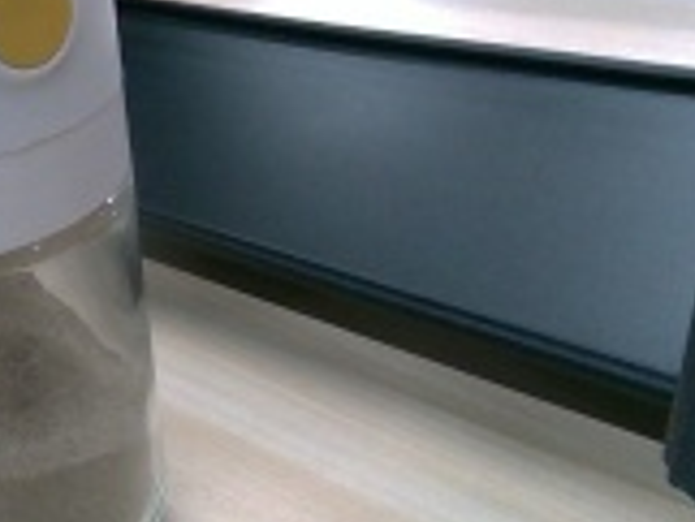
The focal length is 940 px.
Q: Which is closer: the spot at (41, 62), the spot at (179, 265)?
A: The spot at (41, 62).
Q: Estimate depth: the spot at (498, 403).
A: 25.7 centimeters.
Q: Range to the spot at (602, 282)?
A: 29.3 centimeters.
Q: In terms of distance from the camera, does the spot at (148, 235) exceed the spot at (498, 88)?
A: No.
